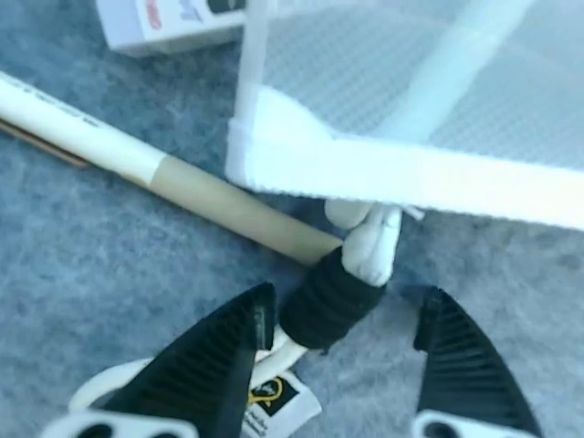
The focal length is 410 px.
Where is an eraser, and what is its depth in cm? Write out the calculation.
Location: (169, 23)
Opposite edges: (102, 28), (240, 28)
Span in pixels = 240 - 102 = 138 px
Physical span ≈ 3.0 cm
Depth = focal length × physical span / span in pixels = 410 × 3.0 / 138 = 8.9 cm
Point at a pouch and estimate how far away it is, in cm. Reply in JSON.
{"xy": [411, 109], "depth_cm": 10.6}
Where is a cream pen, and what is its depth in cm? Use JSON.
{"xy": [182, 178], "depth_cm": 10.8}
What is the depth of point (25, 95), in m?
0.100
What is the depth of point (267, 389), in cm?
13.2
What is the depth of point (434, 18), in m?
0.100
